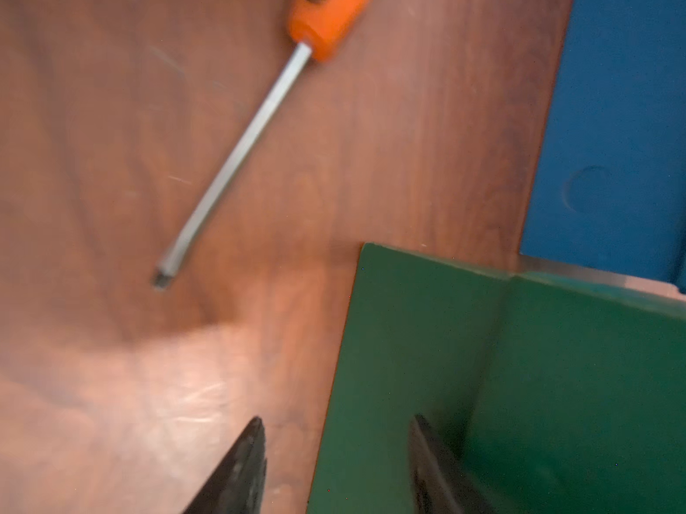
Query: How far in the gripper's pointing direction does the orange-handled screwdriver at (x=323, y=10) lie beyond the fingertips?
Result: 6.0 centimeters
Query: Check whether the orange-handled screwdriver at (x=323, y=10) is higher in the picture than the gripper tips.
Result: yes
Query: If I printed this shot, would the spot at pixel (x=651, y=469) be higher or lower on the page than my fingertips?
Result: lower
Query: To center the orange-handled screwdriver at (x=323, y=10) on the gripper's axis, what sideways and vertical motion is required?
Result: 0.6 centimeters left and 11.3 centimeters up
